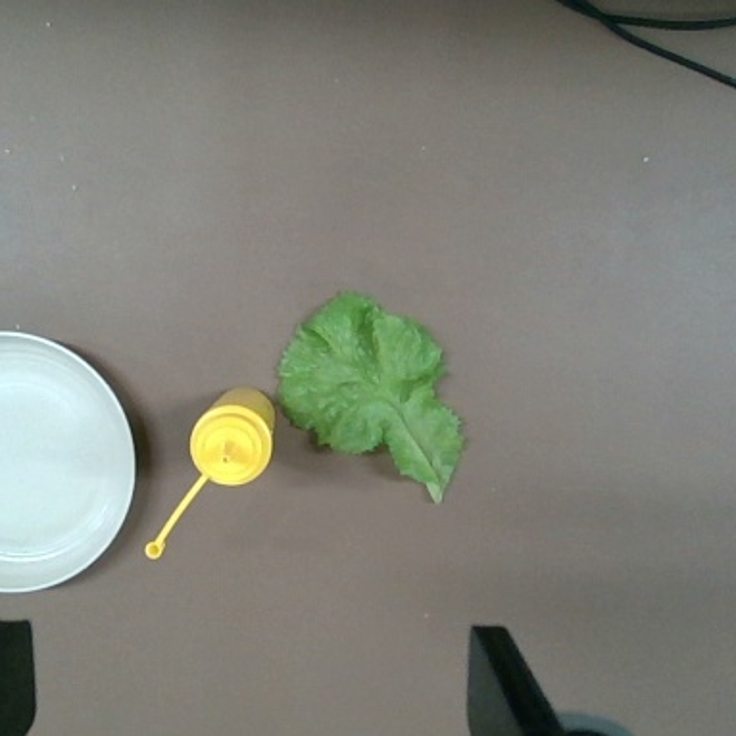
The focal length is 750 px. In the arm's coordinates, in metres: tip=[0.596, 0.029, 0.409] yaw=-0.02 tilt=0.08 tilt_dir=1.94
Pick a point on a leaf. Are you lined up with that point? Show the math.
Leaf: at (360, 369)
Going straight down, the gripper lands at: (304, 430)
Gap right in the image: about 0.042 m
Gap up in the image: about 0.046 m
Image right, in the arm's axes = (cos(yaw), sin(yaw)) = (cos(-0.02), sin(-0.02)) = (1.000, -0.020)
Image up, in the arm's axes = (-sin(yaw), cos(yaw)) = (0.020, 1.000)
Move = gap right * image right + gap up * image up = 0.042 * (1.000, -0.020) + 0.046 * (0.020, 1.000) = (0.043, 0.045) m
Goal = tip + move = (0.596, 0.029) + (0.043, 0.045) = (0.639, 0.074) m
Length of the move = sqrt(0.043^2 + 0.045^2) = 0.062 m
Lined up (within 0.02 m)? 0.062 >= 0.02, so no
